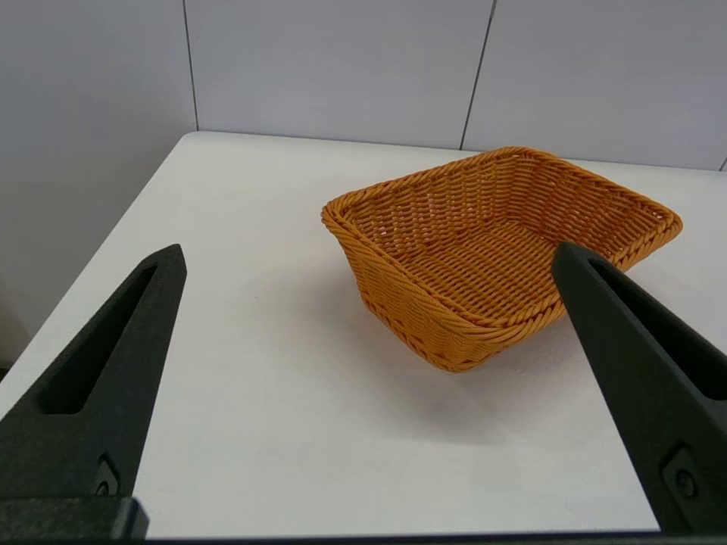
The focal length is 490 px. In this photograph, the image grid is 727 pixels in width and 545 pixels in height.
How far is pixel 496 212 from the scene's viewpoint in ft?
1.904

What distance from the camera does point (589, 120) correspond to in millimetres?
712

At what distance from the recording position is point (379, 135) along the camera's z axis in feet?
2.341

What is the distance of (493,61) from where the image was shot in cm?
65.5

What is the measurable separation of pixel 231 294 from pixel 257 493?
0.187 meters

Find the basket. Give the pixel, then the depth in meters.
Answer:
[500, 250], 0.536 meters

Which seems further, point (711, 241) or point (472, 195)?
point (711, 241)

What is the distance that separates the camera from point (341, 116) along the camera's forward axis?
2.280 ft

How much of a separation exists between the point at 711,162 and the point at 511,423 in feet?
2.114

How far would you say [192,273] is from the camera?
1.464ft

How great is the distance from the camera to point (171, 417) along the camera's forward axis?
32.7cm

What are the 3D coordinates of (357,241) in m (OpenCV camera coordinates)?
(-0.006, -0.024, 0.379)

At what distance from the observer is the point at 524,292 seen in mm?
482

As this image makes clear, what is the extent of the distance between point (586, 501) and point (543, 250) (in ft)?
0.947

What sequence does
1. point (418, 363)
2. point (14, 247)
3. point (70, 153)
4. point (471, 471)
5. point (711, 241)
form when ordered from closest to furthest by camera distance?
point (471, 471) < point (418, 363) < point (711, 241) < point (70, 153) < point (14, 247)

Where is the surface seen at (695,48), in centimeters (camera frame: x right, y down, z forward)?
(42.9, -29.1, 65.2)

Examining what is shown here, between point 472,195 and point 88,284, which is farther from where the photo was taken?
point 472,195

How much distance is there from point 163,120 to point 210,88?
3.56 inches
